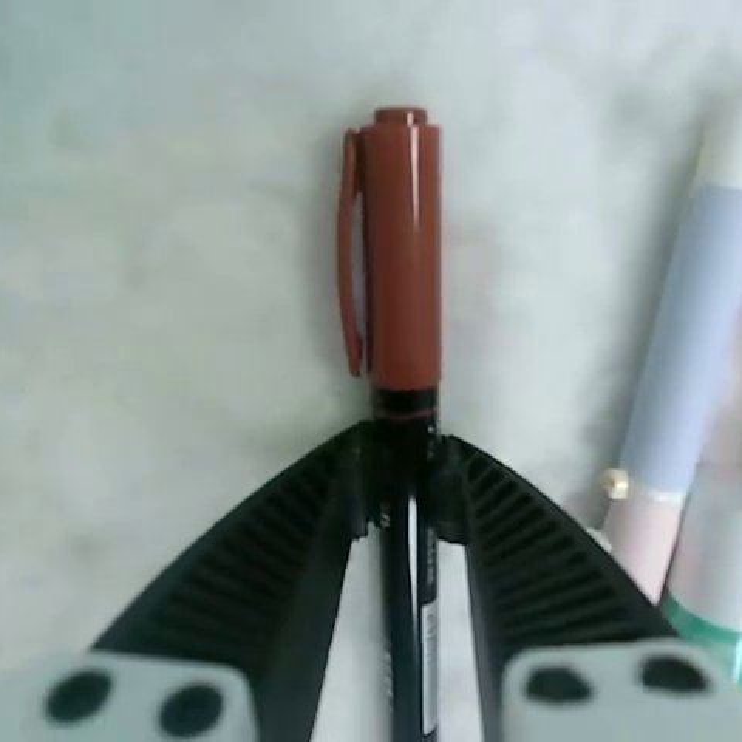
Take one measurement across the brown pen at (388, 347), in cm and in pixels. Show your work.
Actual size: about 9.7 cm
Edge pixels: (388, 108), (388, 657)
Size in the image = 657 - 108 = 549 px
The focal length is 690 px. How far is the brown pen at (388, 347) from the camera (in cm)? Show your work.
Distance from the camera = focal length * actual size / size in the image = 690 * 9.7 / 549 = 12.2 cm
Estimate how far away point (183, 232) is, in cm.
11.4
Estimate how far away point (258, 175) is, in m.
0.113
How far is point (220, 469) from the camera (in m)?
0.124
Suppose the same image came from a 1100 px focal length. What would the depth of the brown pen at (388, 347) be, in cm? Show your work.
Distance from the camera = focal length * actual size / size in the image = 1100 * 9.7 / 549 = 19.4 cm
